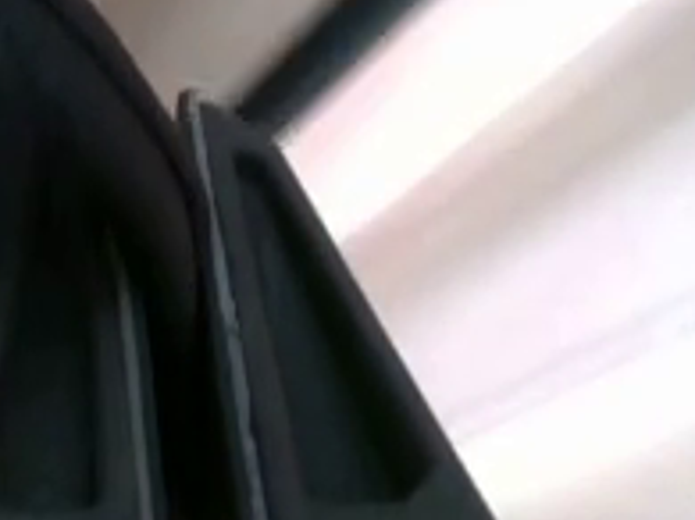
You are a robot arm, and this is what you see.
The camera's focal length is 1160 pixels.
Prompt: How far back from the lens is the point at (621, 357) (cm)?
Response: 66.7 cm

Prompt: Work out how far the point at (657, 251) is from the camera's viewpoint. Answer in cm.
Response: 61.8 cm

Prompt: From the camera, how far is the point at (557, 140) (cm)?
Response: 59.9 cm

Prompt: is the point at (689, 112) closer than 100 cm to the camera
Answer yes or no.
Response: yes

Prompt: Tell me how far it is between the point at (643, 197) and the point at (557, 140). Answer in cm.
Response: 4.8 cm

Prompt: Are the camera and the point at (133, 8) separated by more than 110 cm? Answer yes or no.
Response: no

